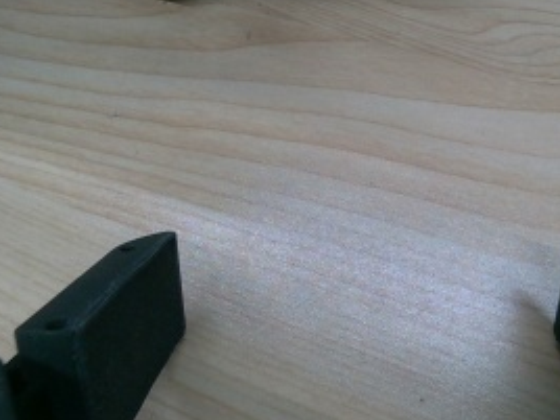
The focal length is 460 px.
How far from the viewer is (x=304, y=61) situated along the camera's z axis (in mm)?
196

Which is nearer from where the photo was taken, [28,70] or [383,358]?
[383,358]

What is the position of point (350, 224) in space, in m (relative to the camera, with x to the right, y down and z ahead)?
(0.024, 0.005, 0.152)

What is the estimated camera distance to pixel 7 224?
170 millimetres

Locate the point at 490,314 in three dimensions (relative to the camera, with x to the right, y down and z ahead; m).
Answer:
(0.063, 0.032, 0.130)

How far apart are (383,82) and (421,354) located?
0.362ft

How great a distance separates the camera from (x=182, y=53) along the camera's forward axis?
0.679 ft

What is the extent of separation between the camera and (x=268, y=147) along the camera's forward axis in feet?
0.57

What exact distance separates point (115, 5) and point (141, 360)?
0.663 ft

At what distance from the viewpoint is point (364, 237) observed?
149mm

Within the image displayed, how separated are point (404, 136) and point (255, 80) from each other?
0.07m

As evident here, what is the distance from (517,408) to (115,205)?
144mm

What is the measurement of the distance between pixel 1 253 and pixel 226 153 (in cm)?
8.3

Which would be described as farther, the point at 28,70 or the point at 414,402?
the point at 28,70

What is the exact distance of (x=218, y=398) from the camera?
5.02 inches

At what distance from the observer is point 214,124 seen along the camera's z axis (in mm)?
182

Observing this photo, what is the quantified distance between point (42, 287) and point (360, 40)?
6.16 inches

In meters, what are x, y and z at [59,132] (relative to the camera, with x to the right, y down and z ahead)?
(-0.086, -0.030, 0.190)

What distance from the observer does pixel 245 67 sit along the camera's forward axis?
197 mm

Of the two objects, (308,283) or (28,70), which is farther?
(28,70)

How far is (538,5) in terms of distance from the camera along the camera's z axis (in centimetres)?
20.1
